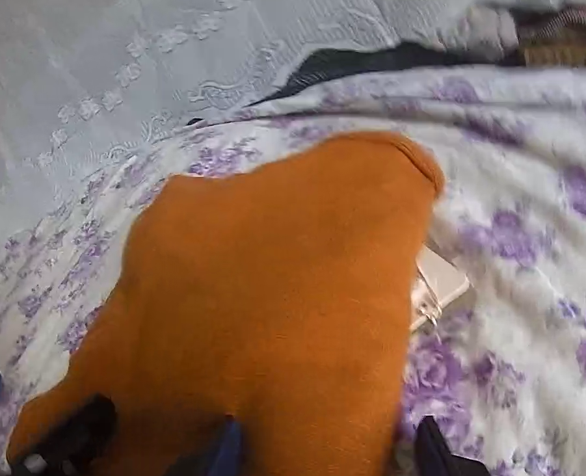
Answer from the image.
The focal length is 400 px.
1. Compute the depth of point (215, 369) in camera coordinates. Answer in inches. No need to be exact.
about 5 inches
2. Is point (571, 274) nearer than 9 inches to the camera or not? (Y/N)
Y
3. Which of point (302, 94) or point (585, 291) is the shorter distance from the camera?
point (585, 291)
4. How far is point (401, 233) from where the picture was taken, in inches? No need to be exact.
about 6 inches
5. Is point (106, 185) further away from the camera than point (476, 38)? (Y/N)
Y
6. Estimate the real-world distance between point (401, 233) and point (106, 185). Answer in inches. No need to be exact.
about 19 inches
